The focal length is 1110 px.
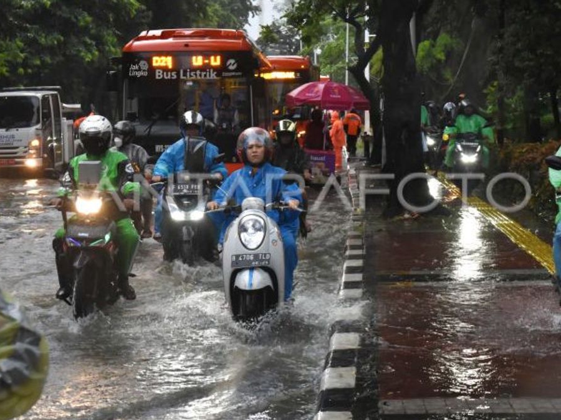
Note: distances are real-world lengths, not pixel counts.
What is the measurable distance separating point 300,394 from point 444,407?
1006 millimetres

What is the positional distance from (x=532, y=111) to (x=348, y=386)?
48.9ft

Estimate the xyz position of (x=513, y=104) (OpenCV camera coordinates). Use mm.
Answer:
(4379, -1982, 20840)

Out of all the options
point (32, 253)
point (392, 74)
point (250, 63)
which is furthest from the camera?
point (250, 63)

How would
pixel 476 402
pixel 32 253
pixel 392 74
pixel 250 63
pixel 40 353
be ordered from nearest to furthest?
pixel 40 353
pixel 476 402
pixel 32 253
pixel 392 74
pixel 250 63

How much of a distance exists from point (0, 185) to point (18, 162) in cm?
253

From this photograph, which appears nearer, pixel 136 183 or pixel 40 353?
pixel 40 353

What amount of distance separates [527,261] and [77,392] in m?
5.91

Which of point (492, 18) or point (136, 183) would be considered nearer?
point (136, 183)

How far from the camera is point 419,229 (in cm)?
1428

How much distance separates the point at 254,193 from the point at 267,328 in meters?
1.23

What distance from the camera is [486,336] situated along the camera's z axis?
755cm

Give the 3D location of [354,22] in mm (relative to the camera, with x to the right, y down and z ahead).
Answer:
(2055, -5238, 30929)

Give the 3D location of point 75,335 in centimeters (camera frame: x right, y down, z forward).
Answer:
(-152, 93, 827)

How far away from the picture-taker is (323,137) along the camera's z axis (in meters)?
23.1

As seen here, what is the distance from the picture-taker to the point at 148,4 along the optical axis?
145 feet

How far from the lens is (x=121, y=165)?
355 inches

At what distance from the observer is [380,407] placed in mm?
5771

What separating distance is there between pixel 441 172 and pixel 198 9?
22.6 m

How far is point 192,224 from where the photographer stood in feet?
36.4

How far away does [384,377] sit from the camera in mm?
6441

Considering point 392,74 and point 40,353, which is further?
point 392,74

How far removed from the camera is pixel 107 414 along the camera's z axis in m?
6.09
